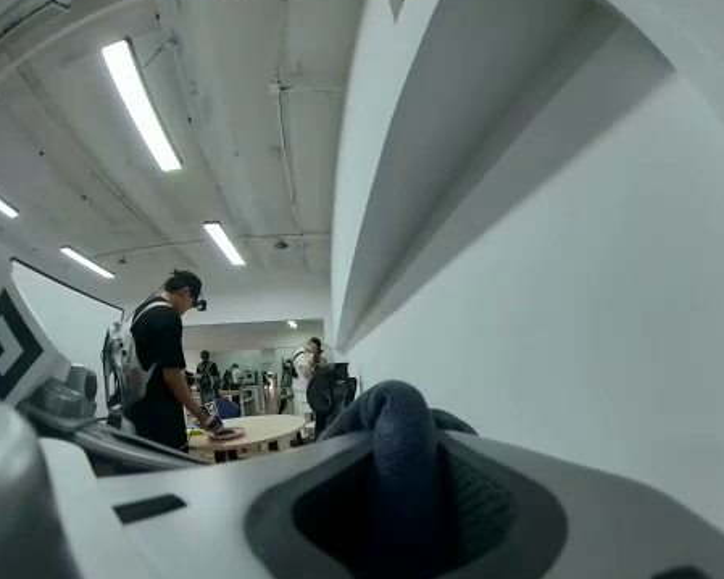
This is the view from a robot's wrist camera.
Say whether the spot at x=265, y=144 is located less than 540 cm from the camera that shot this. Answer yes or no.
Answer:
yes
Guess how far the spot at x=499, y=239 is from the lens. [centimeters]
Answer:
33.0 cm
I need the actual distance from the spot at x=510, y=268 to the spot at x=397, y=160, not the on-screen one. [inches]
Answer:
10.6 in
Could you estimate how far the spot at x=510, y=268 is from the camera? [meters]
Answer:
0.308 m
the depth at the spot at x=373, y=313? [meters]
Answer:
1.341 m
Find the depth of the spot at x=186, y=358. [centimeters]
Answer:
538.9 cm
